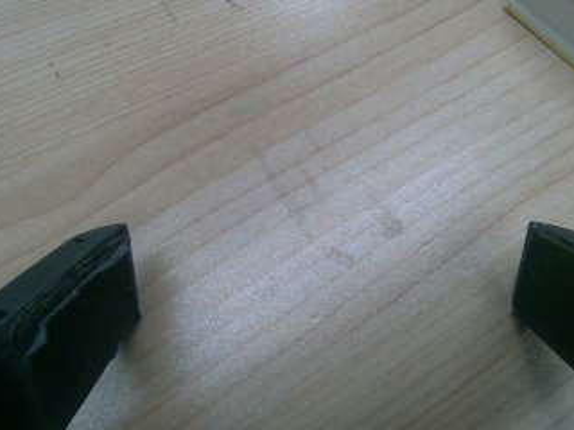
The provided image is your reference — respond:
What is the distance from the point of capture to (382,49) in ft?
0.424

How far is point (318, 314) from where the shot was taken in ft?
0.321

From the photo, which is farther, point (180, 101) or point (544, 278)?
point (180, 101)

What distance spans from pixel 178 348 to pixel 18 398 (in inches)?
1.71

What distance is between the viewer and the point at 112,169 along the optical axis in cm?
11.3

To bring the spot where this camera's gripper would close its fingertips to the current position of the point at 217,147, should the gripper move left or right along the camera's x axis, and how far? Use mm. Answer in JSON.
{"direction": "left", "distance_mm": 29}

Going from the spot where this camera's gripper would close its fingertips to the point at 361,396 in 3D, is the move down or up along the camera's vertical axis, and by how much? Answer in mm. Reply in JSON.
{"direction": "down", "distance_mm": 35}

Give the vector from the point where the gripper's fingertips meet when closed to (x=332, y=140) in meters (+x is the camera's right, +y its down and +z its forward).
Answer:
(0.005, -0.030, 0.003)

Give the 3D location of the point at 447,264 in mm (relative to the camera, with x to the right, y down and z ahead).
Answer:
(42, 13, 103)

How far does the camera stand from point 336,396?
91mm

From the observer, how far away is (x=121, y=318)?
7.9 centimetres

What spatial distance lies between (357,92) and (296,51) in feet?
0.084

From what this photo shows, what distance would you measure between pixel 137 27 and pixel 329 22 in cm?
6.6

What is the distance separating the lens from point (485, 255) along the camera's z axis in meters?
0.103

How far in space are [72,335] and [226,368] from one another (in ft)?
0.132

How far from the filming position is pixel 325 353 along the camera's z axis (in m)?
0.095

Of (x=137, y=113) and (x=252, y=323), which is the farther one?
(x=137, y=113)

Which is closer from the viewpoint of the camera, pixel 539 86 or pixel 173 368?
pixel 173 368

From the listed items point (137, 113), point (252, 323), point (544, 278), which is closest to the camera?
point (544, 278)

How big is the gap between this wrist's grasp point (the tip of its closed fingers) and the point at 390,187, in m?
0.026

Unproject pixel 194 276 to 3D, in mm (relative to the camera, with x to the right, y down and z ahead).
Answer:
(-24, 16, 101)

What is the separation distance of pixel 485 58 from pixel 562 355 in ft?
0.316

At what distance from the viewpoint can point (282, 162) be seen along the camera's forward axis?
4.47 inches

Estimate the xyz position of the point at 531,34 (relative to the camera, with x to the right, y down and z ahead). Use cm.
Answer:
(8.3, -6.1, 13.2)

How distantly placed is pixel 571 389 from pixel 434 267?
4.1cm

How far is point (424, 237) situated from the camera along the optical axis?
0.105 m

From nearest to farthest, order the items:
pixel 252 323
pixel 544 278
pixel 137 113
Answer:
pixel 544 278
pixel 252 323
pixel 137 113
